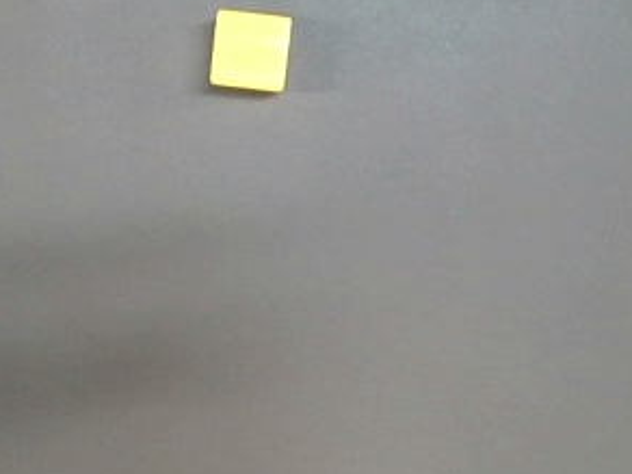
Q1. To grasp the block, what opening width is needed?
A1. around 5.5 centimeters

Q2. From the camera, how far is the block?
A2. around 56.2 centimeters

